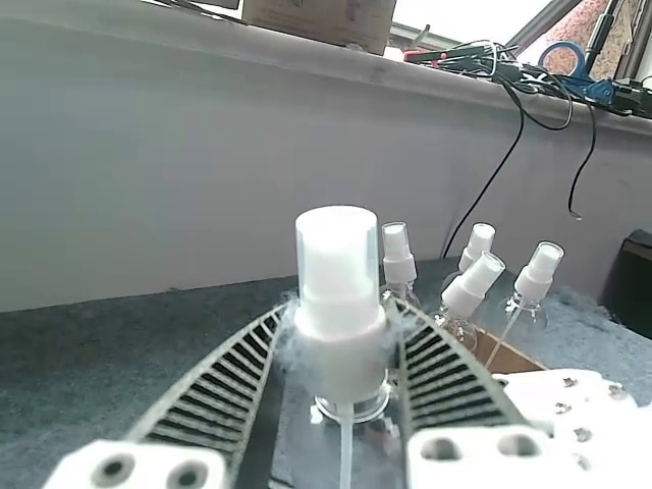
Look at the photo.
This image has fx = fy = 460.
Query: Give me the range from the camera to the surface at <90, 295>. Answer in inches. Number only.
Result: 17.5
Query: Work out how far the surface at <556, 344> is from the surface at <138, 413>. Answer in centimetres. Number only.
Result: 45.0
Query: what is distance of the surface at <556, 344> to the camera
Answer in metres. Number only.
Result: 0.533
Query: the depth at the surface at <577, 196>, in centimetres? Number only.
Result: 94.0
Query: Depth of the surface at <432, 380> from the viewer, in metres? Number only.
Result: 0.093
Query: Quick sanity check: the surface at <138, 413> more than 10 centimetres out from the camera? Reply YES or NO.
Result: YES
